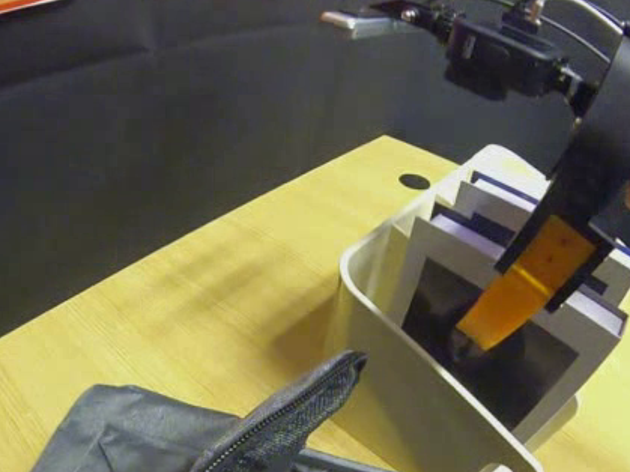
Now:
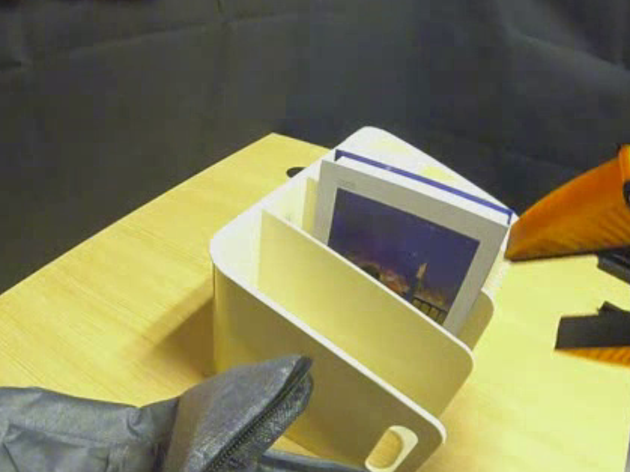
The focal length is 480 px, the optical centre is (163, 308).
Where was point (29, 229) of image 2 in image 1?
[141, 219]
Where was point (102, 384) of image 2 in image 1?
[204, 386]
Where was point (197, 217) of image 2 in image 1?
[306, 216]
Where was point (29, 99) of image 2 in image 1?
[153, 87]
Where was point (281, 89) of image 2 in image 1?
[398, 92]
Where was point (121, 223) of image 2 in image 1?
[232, 218]
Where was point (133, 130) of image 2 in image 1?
[253, 125]
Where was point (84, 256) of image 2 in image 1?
[193, 250]
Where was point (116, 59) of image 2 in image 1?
[242, 51]
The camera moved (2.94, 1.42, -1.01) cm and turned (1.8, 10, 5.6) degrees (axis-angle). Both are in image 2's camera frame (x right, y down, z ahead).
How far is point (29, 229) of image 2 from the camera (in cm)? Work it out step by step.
In image 1: (141, 219)
Lens distortion: too large to triangulate
Estimated depth ≈ 56.3 cm
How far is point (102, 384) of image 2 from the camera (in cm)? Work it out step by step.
In image 1: (204, 386)
Lens distortion: too large to triangulate
Estimated depth ≈ 49.7 cm
